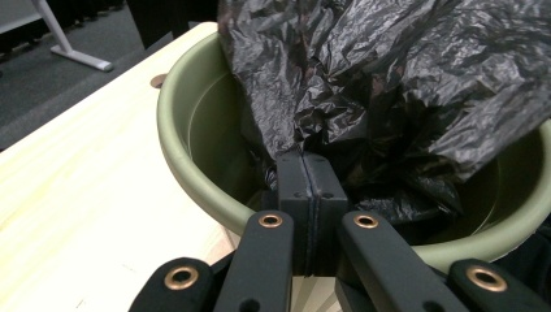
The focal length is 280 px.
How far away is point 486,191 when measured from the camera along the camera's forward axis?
13.9 cm

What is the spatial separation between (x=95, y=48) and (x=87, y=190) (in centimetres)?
193.7

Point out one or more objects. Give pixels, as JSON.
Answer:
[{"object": "bag", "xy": [391, 72]}]

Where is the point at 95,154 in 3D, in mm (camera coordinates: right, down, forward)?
(-252, -3, 392)

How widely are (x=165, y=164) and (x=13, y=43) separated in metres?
2.25

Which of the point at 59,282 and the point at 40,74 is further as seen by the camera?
the point at 40,74

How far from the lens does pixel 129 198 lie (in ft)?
1.13

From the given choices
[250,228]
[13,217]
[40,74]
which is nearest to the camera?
[250,228]

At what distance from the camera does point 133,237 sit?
31.1 cm

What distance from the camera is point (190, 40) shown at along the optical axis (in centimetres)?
61.2

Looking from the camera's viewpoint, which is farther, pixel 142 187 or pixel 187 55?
pixel 142 187

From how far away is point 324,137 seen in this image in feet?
0.39

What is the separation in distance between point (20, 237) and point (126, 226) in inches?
4.47

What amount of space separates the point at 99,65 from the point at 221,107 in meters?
1.83

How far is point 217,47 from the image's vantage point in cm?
20.6

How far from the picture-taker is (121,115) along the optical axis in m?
0.45

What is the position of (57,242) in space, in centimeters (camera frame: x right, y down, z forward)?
(-23.8, 9.4, 30.5)

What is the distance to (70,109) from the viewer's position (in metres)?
0.45
